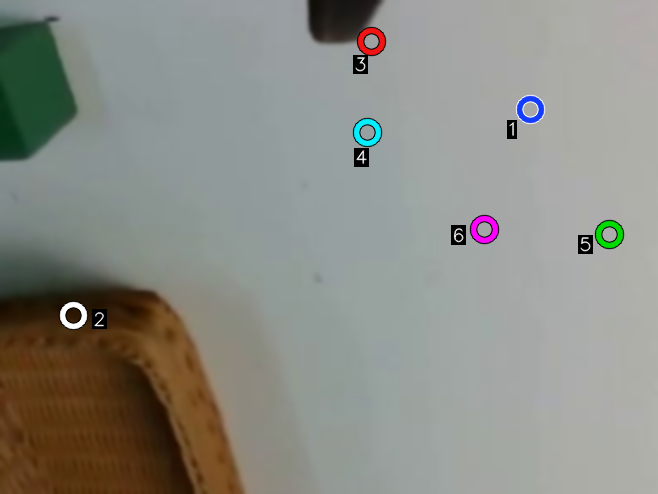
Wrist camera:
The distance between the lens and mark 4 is 19 inches.
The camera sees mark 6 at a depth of 19 inches.
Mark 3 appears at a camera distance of 18 inches.
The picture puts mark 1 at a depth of 18 inches.
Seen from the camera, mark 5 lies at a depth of 19 inches.
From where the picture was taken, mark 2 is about 22 inches away.
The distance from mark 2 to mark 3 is 9 inches.
